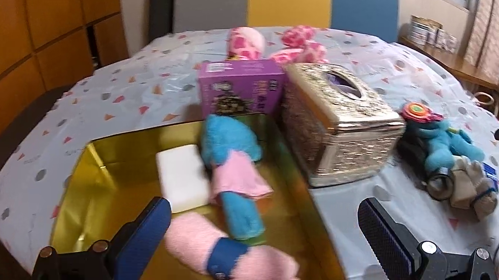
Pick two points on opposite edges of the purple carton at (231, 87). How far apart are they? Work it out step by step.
Actual size ≈ 12.0 cm
Opposite edges: (199, 89), (284, 86)
Apparent size = √((284 − 199)² + (89 − 86)²) = 85 px
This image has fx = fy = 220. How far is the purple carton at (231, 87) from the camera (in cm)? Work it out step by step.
Depth = focal length × actual size / apparent size = 220 × 12.0 / 85 = 31.1 cm
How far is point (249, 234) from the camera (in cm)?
20.7
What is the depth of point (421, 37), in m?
1.031
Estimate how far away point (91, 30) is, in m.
0.881
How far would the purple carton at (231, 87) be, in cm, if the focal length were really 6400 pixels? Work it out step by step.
Depth = focal length × actual size / apparent size = 6400 × 12.0 / 85 = 903.5 cm
